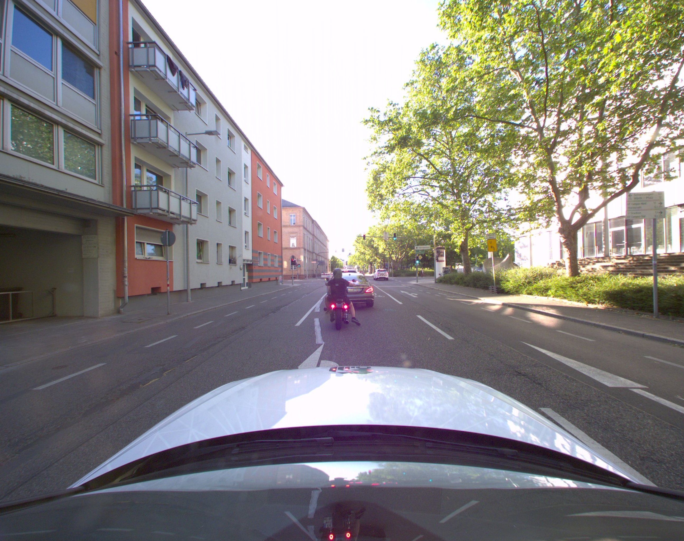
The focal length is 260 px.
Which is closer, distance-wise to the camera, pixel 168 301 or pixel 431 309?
pixel 431 309

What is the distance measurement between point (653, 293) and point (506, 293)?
7155 millimetres

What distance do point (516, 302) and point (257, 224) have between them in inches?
821

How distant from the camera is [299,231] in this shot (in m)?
48.7

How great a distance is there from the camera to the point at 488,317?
8158mm

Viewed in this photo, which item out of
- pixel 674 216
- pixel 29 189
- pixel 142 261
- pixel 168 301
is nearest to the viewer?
pixel 29 189

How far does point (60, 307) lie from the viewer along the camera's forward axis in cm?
905

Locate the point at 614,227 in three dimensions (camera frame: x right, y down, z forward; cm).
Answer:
(2223, -337, 2128)

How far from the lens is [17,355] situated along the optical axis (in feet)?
17.1

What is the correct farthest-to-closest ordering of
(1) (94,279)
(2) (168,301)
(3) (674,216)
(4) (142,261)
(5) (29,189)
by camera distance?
(3) (674,216)
(2) (168,301)
(4) (142,261)
(1) (94,279)
(5) (29,189)

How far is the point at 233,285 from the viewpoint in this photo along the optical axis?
18993mm

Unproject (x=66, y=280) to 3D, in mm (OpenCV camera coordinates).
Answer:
(-9923, 392, 9061)

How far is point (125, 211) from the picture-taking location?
8.84 m

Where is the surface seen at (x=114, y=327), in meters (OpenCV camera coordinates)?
(-6.93, 1.72, 7.63)

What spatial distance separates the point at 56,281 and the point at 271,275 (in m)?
18.5

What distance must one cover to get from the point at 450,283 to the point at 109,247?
73.8 feet

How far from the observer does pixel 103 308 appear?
8.98 m

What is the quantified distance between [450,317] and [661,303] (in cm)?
576

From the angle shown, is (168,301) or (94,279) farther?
(168,301)

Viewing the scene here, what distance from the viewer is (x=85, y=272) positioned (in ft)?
29.3

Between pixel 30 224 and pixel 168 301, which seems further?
pixel 168 301

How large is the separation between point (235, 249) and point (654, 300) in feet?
68.7

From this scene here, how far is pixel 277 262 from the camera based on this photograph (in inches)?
1178
